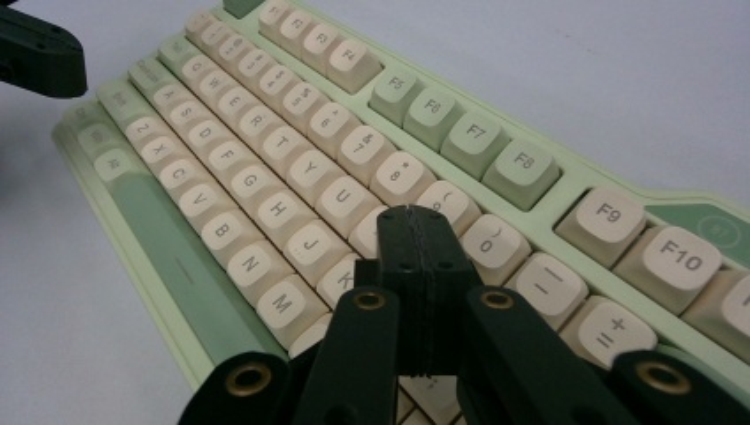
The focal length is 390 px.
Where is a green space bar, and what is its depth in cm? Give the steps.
Pixel: (230, 332)
Edge pixels: (170, 292), (212, 261)
Apparent span = sqrt((212 - 170)^2 + (292 - 261)^2) = 52 px
Physical span: about 1.7 cm
Distance = focal length * physical span / apparent span = 390 * 1.7 / 52 = 12.8 cm
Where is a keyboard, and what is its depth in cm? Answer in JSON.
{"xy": [271, 130], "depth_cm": 15.6}
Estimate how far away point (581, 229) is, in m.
0.107
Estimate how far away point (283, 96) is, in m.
0.163
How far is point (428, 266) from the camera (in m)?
0.075
